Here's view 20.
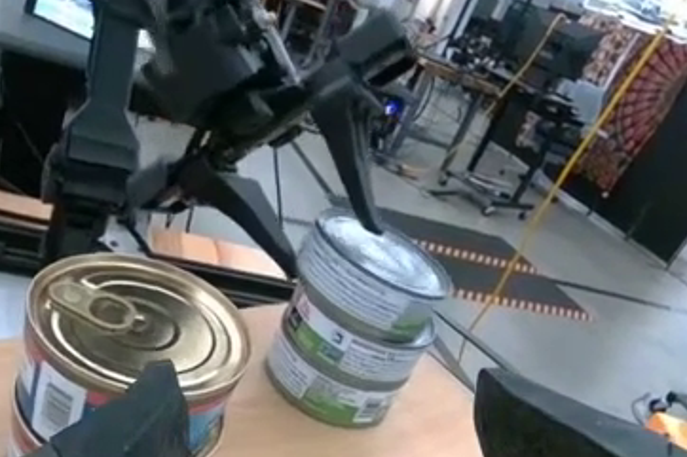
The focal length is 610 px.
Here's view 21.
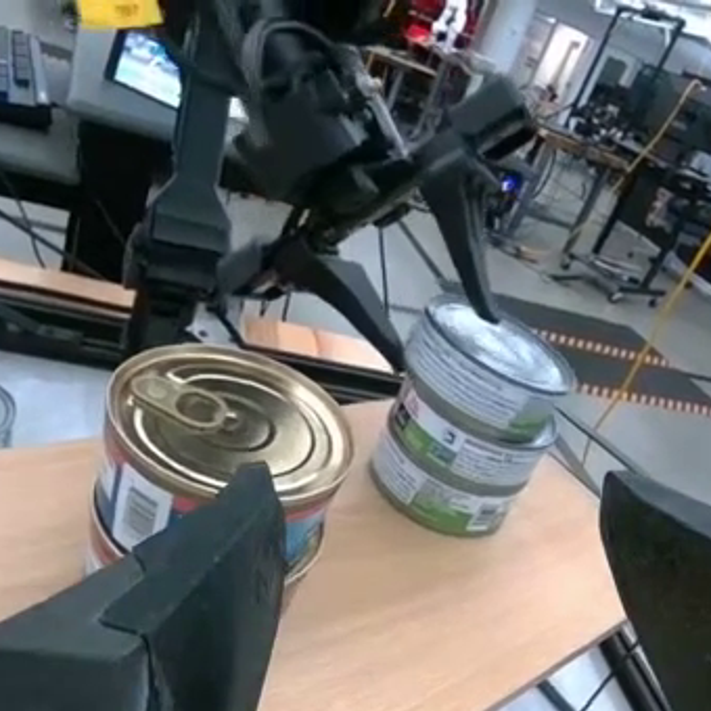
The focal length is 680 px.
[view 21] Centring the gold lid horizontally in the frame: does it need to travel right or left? right
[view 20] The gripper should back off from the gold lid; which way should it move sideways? right
